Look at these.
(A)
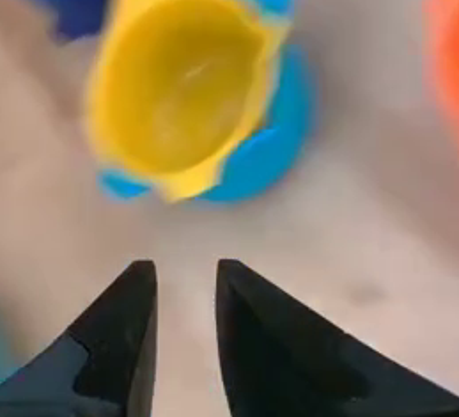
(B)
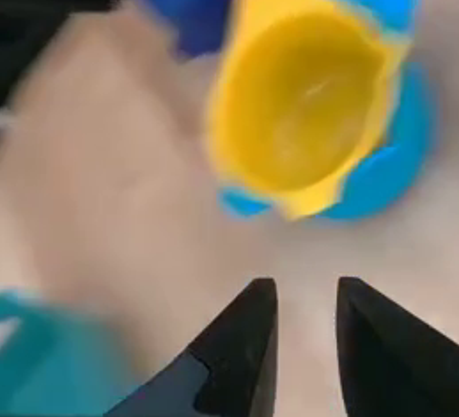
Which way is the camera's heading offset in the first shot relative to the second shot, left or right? right
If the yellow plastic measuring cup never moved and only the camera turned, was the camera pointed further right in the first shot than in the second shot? yes
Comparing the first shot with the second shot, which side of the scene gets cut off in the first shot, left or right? left
